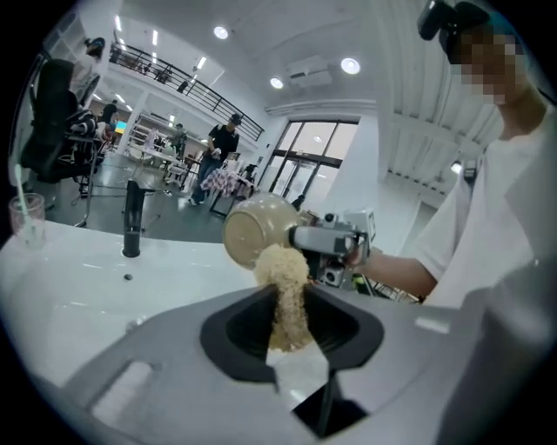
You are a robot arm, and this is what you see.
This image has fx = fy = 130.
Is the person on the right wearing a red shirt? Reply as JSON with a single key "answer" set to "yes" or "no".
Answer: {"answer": "no"}
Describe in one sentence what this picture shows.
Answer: A person in a white shirt uses a hand-held device to tip a tan container so that pale grainy contents spill out toward the camera, in a large bright indoor space with other people in the background.
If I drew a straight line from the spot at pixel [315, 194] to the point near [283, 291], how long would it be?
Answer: about 445 cm
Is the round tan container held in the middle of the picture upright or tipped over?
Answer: tipped over
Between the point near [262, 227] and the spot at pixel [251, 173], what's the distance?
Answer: about 586 cm
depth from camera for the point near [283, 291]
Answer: about 10 cm
